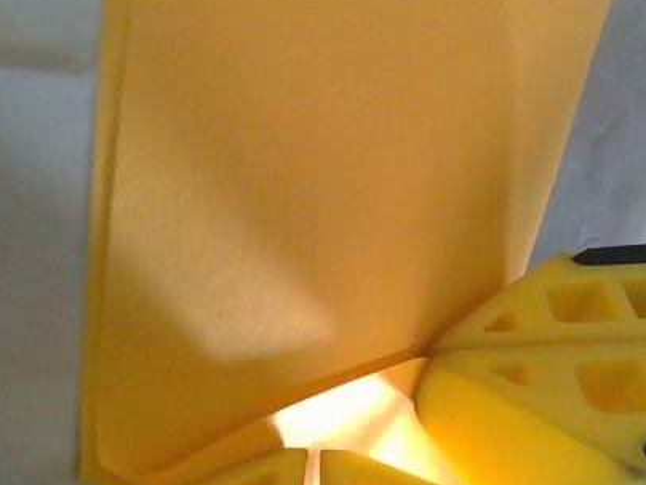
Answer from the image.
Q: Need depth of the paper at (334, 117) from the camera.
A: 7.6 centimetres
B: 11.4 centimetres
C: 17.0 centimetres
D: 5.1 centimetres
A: A: 7.6 centimetres
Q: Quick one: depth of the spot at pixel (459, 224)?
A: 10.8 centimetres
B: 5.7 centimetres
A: A: 10.8 centimetres
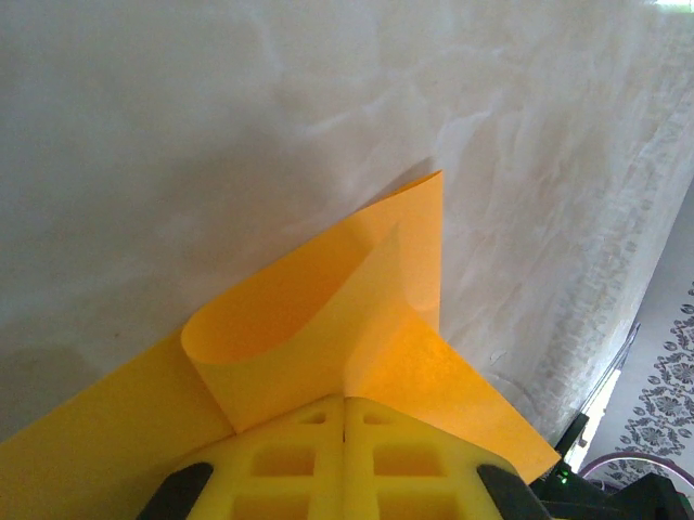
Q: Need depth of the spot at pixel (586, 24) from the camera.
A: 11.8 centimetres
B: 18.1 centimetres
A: A: 11.8 centimetres
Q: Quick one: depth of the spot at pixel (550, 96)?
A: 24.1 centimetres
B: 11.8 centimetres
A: B: 11.8 centimetres
